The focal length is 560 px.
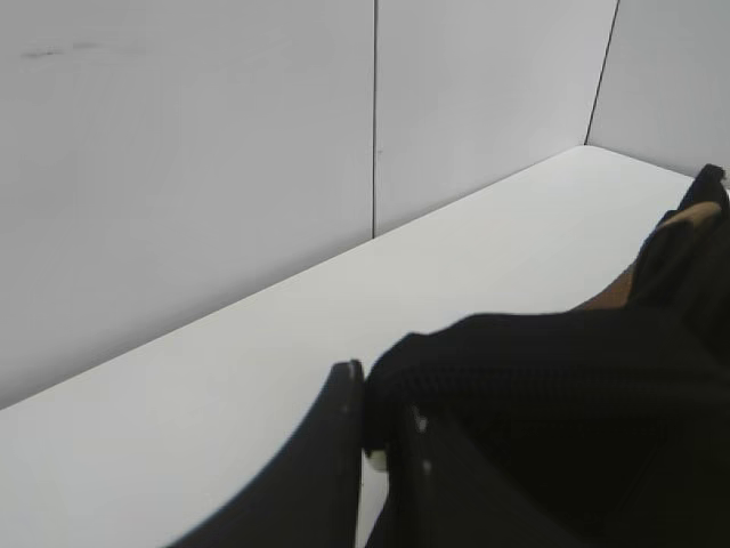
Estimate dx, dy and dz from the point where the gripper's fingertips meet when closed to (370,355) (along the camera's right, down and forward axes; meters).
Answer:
(0.002, 0.045, 0.307)

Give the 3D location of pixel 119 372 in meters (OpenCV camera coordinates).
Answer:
(-0.178, 0.085, 0.410)

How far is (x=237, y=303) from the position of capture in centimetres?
47.9

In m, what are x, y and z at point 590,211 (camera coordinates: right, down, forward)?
(0.249, -0.048, 0.624)

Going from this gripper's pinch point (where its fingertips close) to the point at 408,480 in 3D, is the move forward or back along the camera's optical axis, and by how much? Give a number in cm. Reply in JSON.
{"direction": "back", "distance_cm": 4.0}

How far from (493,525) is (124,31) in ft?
1.207

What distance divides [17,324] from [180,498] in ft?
0.552

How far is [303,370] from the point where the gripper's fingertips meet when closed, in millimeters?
301

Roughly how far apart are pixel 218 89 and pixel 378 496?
0.292 metres

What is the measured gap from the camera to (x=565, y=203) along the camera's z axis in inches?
25.19

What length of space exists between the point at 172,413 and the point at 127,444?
0.107 feet

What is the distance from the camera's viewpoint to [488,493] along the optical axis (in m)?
0.073

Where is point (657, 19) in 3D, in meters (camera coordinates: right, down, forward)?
(0.350, -0.282, 0.678)

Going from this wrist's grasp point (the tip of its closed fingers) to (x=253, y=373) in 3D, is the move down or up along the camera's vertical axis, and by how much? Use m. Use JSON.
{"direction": "down", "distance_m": 0.055}

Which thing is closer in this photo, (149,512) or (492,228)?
(149,512)

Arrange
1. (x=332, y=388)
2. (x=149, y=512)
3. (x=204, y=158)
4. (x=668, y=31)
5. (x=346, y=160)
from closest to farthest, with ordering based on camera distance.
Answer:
(x=332, y=388), (x=149, y=512), (x=204, y=158), (x=346, y=160), (x=668, y=31)

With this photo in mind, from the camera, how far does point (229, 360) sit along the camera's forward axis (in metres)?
0.421

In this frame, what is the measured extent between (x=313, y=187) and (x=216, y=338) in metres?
0.157

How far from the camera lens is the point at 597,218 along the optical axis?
61.2cm

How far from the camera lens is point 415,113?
549 mm

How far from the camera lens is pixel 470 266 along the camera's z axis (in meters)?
0.531

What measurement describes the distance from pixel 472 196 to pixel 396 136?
0.152 meters

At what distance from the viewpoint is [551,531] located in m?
0.064

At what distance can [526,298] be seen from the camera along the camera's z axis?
0.489 meters

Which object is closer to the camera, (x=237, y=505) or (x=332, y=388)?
(x=237, y=505)

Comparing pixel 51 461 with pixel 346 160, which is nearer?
pixel 51 461

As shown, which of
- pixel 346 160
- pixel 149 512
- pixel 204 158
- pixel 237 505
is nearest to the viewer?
pixel 237 505
